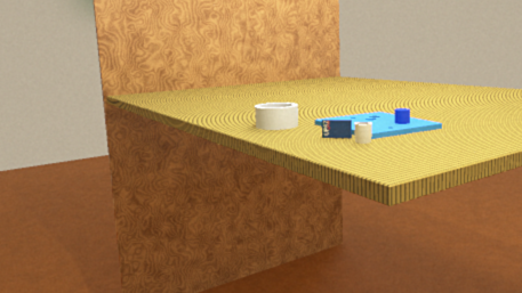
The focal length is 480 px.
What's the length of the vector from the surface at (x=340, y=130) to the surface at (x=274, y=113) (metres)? 0.179 m
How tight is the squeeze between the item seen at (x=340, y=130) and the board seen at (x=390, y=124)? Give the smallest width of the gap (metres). 0.018 m
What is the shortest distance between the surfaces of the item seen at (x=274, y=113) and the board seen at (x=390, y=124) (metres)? 0.038 m
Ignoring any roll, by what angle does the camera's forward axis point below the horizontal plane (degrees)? 12 deg
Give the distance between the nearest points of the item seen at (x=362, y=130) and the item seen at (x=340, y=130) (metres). 0.022 m
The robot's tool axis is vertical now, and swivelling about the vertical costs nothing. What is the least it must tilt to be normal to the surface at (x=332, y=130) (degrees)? 90 deg
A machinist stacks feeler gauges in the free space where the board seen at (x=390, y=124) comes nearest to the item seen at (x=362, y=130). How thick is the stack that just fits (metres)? 0.009 m
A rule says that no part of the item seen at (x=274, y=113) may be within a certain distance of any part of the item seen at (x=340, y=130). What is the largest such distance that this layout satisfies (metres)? 0.128 m
